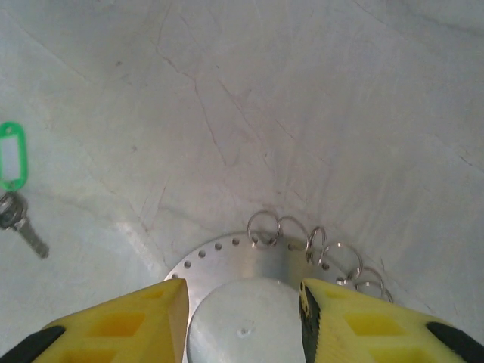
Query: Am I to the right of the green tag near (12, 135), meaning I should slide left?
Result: Yes
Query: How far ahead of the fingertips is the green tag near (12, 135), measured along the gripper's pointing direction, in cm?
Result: 13 centimeters
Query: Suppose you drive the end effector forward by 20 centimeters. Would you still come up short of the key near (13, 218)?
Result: No
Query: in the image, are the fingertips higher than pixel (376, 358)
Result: Yes
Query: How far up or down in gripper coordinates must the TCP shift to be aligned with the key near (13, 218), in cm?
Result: Down 4 centimeters
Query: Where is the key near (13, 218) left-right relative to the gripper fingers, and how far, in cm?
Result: Left 16 centimeters
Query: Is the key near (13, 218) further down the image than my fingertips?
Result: No
